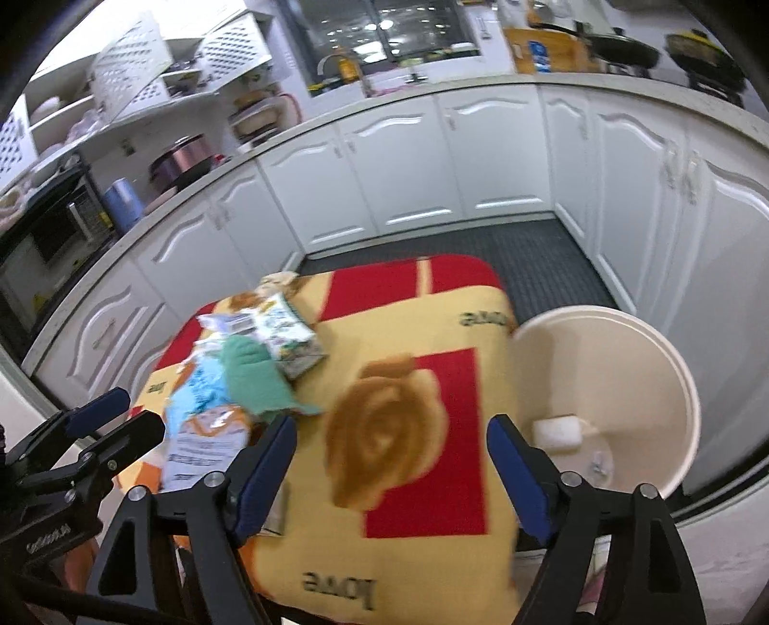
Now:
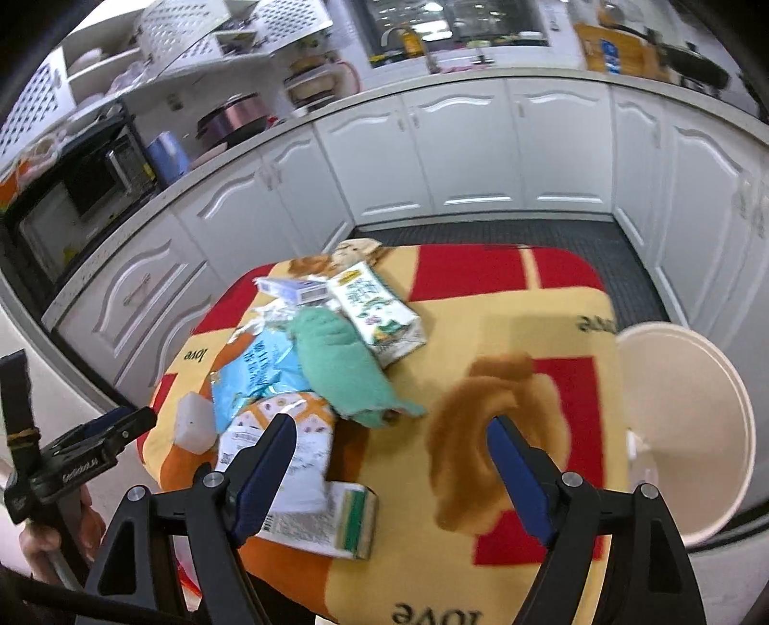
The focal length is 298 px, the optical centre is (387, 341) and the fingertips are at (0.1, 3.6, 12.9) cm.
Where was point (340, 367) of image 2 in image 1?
[250, 381]
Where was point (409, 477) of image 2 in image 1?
[311, 465]
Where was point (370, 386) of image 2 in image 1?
[272, 393]
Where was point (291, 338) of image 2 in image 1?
[222, 363]
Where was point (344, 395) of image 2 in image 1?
[252, 402]
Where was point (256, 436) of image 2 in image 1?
[197, 440]
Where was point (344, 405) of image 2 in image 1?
[253, 410]
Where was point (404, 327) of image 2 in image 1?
[304, 344]
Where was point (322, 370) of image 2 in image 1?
[237, 385]
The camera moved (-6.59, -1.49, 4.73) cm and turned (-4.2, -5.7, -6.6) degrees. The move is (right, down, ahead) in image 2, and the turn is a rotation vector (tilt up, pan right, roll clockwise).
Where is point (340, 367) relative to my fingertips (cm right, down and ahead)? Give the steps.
Match in image 1: (250, 381)
Lens distortion: too large to triangulate
Depth by eye ≈ 21.2 cm
Right of the camera = (x − centre x) × depth / focal length = (340 − 387) × 21.2 / 298 = -3.3 cm
Down from the camera = (y − centre y) × depth / focal length = (367 − 341) × 21.2 / 298 = 1.8 cm
Offset = (right, down, depth) − fingertips = (-3.3, 1.8, 21.2) − (0.1, 3.6, 12.9) = (-3.4, -1.8, 8.3) cm
If I closed now, would that point be between the fingertips? no
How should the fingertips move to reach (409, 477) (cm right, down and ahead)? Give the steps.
Match in image 1: (311, 465)
Lens distortion: too large to triangulate
Depth by eye ≈ 19.2 cm
Right of the camera ≈ 1.6 cm
Down from the camera ≈ 9.5 cm
Offset = (right, down, depth) − fingertips = (1.6, 9.5, 19.2) − (0.1, 3.6, 12.9) = (1.5, 5.9, 6.3) cm
If I closed now, would that point be between the fingertips? no
